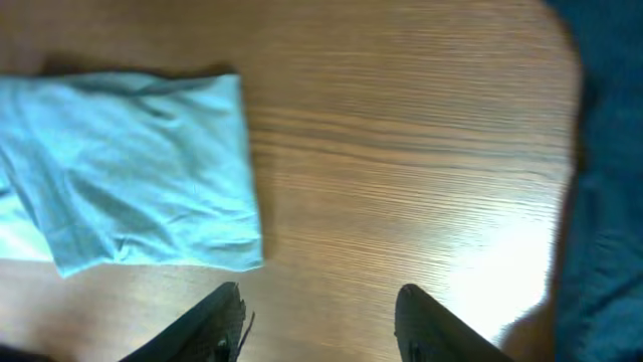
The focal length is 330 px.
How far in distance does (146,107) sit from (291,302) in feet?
0.659

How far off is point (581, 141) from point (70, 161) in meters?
0.373

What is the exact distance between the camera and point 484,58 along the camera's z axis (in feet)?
0.625

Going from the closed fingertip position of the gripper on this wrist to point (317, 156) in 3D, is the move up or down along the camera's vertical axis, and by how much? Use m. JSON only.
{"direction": "up", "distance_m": 0.052}

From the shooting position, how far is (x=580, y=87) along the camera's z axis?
18.4 centimetres

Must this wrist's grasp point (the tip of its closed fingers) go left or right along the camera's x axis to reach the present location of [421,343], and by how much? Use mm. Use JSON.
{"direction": "right", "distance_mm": 24}

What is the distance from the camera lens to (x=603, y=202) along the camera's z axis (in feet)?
0.603

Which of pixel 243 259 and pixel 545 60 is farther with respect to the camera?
pixel 243 259

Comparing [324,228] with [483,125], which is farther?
[324,228]

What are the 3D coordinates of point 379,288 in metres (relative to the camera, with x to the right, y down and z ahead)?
(0.049, 0.087, 0.262)

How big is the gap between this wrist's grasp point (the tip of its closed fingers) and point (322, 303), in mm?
200

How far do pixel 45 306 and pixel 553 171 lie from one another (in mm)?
532

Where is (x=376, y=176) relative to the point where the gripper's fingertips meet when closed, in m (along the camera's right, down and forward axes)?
(0.041, -0.037, 0.136)

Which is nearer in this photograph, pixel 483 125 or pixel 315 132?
pixel 483 125

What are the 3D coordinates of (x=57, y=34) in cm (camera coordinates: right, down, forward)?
(-20.7, -11.5, 25.6)

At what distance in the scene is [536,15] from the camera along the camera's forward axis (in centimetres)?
17.8

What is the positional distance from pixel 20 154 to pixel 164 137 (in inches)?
5.70

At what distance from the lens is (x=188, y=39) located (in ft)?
0.759

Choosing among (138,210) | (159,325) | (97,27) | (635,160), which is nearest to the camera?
(635,160)

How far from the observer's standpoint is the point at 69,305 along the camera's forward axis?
0.374 m

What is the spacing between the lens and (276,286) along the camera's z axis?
287 millimetres

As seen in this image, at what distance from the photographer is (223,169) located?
0.805ft

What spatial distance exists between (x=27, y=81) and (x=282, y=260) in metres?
0.258

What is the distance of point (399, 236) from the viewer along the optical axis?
242 mm

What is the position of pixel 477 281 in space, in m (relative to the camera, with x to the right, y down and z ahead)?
(0.117, 0.074, 0.239)

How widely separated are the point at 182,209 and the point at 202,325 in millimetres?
223

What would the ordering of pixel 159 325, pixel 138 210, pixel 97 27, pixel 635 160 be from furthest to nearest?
pixel 159 325 > pixel 138 210 > pixel 97 27 > pixel 635 160
